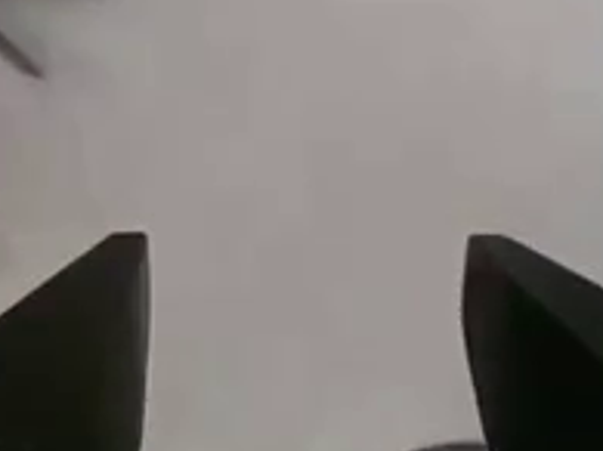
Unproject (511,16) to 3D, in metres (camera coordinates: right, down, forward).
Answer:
(0.057, -0.057, 0.275)

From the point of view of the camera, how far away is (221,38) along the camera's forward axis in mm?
319

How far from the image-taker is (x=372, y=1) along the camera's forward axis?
0.294 metres

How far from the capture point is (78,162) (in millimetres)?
346

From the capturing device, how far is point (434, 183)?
11.22 inches

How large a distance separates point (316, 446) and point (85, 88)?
14.3cm

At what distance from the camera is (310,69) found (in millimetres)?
304

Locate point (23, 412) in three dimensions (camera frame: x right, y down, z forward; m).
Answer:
(-0.019, 0.012, 0.068)

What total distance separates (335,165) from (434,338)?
57 millimetres

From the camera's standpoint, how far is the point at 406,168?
0.949 feet

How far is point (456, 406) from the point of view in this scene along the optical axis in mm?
282

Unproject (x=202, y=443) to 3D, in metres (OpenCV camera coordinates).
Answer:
(-0.032, 0.067, 0.322)

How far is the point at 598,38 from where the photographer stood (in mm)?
264

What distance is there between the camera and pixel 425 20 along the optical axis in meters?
0.286

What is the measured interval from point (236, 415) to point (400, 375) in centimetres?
5.7

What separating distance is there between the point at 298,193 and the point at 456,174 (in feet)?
0.163
